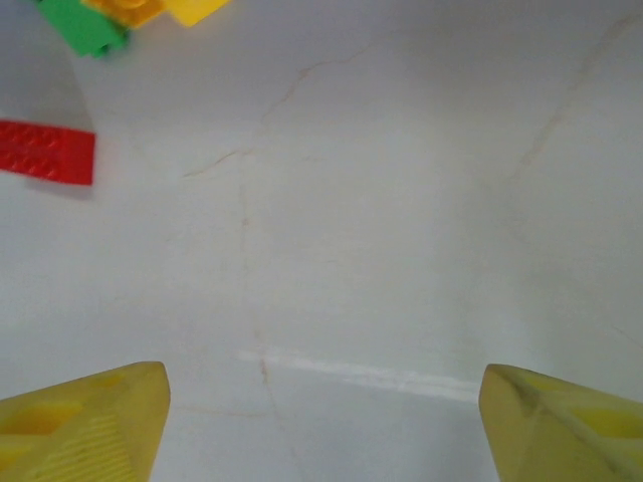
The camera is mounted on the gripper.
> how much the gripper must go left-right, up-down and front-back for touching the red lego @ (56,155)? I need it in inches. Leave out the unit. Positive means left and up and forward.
(6, 1, 6)
